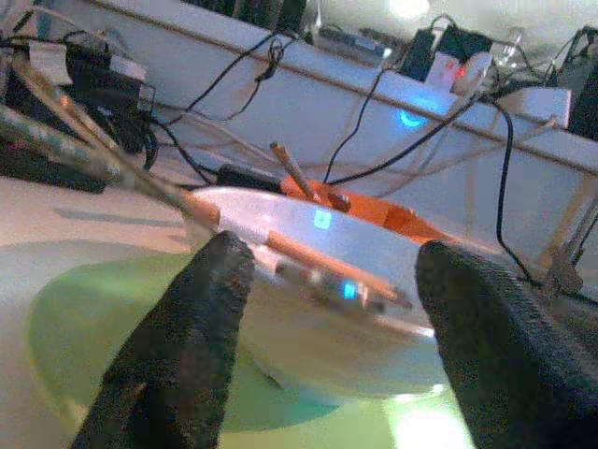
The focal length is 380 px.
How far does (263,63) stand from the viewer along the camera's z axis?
556 mm

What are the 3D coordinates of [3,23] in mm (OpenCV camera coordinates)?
(-406, -277, 512)

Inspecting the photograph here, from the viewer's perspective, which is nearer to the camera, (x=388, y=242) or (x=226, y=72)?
(x=388, y=242)

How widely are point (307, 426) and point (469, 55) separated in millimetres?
595

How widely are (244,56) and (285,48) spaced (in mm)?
64

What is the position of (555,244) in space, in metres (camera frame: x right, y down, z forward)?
(0.388, 0.026, 0.576)

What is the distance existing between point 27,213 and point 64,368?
0.643 feet

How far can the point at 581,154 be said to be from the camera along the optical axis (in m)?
0.54

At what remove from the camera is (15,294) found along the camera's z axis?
175mm

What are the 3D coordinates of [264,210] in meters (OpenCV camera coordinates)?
(-0.023, -0.010, 0.232)

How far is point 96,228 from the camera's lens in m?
0.28

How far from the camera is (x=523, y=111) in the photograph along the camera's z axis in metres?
0.52

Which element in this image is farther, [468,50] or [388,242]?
[468,50]

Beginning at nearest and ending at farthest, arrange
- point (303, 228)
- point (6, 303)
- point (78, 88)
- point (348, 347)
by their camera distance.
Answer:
point (348, 347), point (6, 303), point (303, 228), point (78, 88)

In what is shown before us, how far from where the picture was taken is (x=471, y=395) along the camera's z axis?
7.1 cm

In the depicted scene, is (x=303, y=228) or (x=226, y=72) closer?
(x=303, y=228)

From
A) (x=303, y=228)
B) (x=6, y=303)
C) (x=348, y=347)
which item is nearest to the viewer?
(x=348, y=347)

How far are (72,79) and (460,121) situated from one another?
1.719 ft

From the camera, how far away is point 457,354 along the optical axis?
77 mm

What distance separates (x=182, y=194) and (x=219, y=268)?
5.0cm

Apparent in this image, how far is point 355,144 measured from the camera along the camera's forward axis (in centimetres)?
56.0

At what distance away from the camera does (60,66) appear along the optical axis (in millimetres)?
461

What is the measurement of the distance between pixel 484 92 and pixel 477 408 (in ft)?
1.89
